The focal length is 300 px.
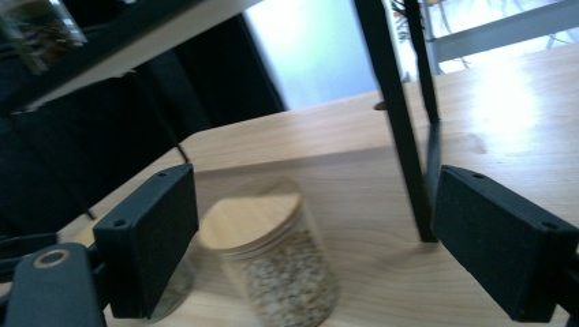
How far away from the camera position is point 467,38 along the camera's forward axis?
5.233 ft

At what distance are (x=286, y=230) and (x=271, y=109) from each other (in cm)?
169.9

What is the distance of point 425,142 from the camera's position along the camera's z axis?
0.328 m

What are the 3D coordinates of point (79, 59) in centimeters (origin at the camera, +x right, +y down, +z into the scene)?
(-17.8, -8.9, 25.2)

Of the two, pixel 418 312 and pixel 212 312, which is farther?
pixel 212 312

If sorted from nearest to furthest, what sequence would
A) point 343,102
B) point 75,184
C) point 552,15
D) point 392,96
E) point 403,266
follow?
point 392,96, point 403,266, point 343,102, point 75,184, point 552,15

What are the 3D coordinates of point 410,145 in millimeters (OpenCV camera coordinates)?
(71, -10, 172)

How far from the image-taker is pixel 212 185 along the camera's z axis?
1.477ft

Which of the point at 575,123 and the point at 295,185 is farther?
the point at 575,123

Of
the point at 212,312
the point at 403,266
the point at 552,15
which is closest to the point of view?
the point at 403,266

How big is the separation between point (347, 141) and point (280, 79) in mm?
1704

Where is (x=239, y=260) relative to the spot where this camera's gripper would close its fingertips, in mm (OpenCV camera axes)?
(-35, 46, 47)

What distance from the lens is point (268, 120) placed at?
0.645 meters

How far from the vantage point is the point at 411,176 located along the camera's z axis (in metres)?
0.182

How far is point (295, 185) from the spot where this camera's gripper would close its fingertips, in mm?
72

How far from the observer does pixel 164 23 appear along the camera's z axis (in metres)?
0.205

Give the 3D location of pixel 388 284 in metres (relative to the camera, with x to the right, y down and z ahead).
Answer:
(0.066, 0.080, 0.195)

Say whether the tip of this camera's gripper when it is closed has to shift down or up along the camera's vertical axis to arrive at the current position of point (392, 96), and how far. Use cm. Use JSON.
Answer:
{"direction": "up", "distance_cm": 4.3}

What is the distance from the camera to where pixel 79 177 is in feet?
3.995

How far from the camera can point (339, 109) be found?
534mm

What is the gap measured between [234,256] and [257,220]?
23mm

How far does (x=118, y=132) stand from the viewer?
1368mm

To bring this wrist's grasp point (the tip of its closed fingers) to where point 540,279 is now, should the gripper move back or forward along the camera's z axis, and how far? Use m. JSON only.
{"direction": "back", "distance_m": 0.054}

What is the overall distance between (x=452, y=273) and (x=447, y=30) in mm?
2014

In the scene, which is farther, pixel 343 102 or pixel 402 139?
pixel 343 102

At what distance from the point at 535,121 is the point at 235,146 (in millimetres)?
446

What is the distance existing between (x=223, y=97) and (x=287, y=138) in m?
1.299
